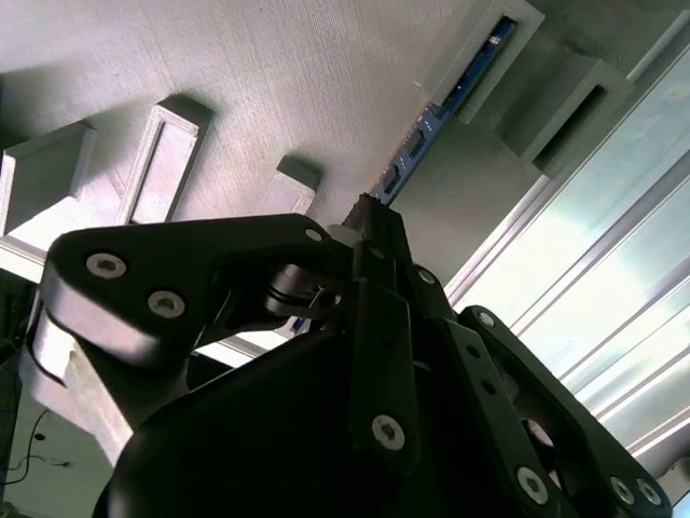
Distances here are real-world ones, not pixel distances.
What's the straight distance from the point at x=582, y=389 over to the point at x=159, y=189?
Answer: about 23.5 cm
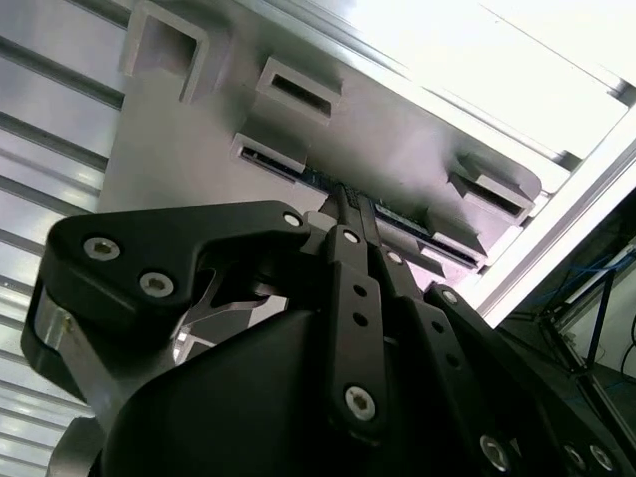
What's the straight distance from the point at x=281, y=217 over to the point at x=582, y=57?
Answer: about 17.2 cm
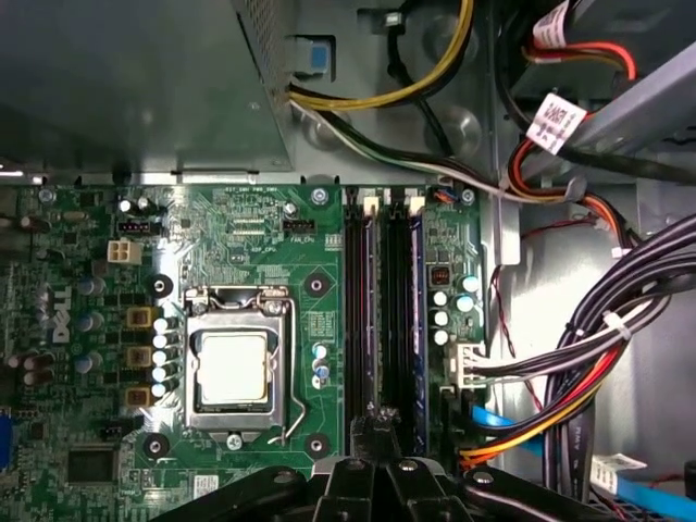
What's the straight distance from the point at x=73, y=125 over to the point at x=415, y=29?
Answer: about 17.3 cm
